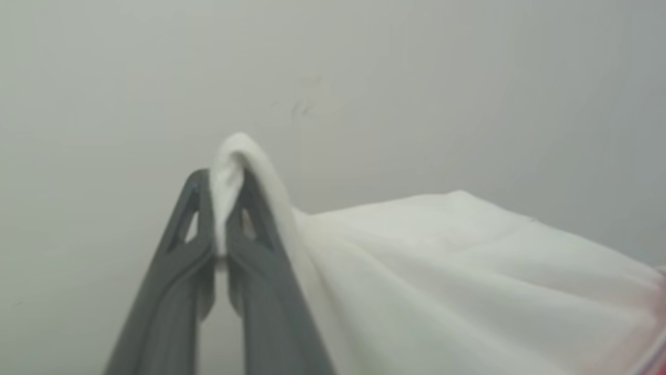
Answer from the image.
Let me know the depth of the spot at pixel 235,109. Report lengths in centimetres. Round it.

Estimated at 45 cm.

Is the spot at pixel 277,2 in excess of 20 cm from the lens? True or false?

true

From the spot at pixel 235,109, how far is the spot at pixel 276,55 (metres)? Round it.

Estimated: 0.07 m.

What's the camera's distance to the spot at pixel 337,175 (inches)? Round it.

The camera is 20 in from the spot at pixel 337,175.

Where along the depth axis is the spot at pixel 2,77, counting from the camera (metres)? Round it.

Depth: 0.37 m.

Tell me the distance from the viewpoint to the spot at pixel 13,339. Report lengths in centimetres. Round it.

About 48 cm.

